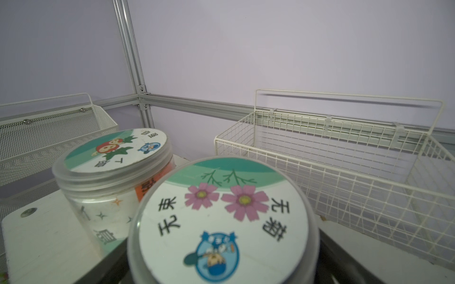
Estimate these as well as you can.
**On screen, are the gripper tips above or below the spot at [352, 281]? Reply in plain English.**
In the photo, the gripper tips are above the spot at [352, 281].

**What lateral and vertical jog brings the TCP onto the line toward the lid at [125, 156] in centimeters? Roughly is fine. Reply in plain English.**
The gripper is lined up with the lid at [125, 156] once it moves 8 cm to the left and 2 cm up.

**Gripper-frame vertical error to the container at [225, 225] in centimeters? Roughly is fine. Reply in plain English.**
Measured in the wrist cam image, the container at [225, 225]'s vertical distance from the end effector's aim line is 3 cm up.

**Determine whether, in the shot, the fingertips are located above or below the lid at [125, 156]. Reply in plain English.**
In the shot, the fingertips are below the lid at [125, 156].

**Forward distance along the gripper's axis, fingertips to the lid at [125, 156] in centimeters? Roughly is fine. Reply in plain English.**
For the fingertips to be even with the lid at [125, 156], the arm must advance 4 cm.

